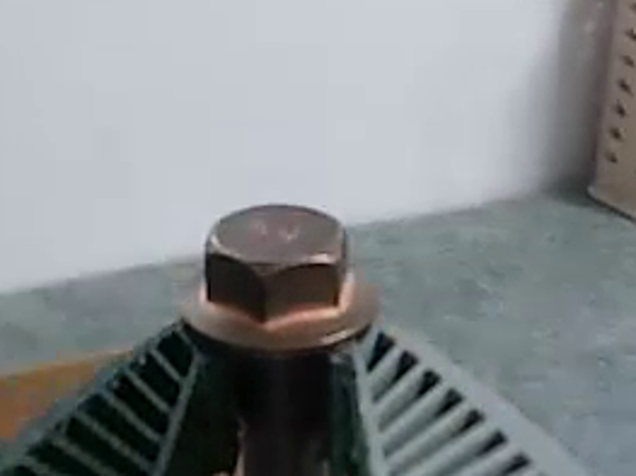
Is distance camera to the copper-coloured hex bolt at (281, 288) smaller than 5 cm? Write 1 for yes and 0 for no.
0
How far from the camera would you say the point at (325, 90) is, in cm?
60.7
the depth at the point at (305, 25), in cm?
58.3
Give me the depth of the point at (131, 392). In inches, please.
4.5
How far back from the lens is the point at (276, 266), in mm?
118
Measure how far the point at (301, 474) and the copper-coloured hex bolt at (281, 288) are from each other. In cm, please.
2.5
